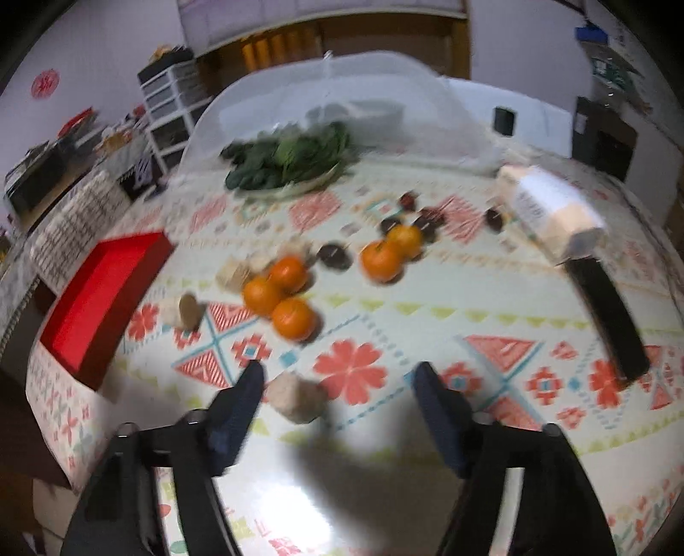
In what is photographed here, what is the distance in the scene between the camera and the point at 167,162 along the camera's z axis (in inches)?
50.44

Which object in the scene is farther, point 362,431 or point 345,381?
point 345,381

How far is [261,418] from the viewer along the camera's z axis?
172 mm

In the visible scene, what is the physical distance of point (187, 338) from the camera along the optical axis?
224 millimetres

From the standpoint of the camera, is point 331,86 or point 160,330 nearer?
point 160,330

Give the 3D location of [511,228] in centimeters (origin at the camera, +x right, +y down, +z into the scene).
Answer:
(21.4, -8.3, 26.4)

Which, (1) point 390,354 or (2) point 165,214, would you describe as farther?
(2) point 165,214

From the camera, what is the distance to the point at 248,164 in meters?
0.326

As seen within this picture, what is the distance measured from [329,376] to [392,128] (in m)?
0.401

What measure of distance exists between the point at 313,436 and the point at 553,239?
300 millimetres

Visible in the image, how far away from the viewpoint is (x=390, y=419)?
162 mm

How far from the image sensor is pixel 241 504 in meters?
0.130

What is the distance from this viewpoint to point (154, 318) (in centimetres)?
24.5

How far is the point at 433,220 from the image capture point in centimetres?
25.0

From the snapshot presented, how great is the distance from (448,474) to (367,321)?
0.135m

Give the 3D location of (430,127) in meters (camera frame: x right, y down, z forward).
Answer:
(0.151, -0.275, 0.347)

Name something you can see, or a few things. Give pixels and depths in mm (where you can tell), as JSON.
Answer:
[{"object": "patterned tablecloth", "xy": [427, 316], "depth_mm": 208}, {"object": "clear dome cover", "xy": [325, 107]}]

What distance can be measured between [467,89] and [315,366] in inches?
35.18
